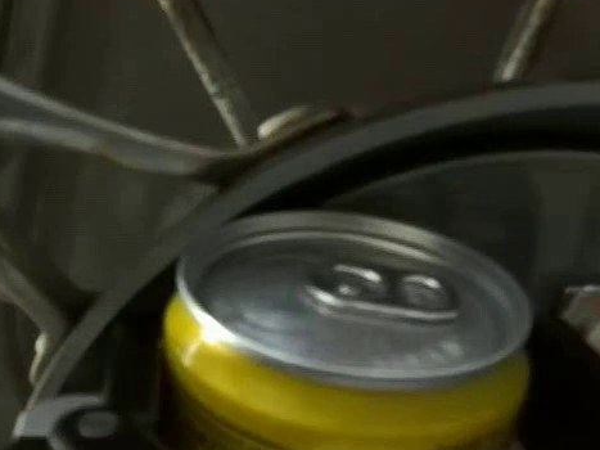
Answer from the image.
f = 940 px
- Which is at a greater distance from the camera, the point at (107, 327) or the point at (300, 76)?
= point at (300, 76)
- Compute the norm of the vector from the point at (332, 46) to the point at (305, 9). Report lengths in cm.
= 1.1
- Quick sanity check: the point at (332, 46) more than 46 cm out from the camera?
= no
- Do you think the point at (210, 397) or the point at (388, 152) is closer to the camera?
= point at (210, 397)
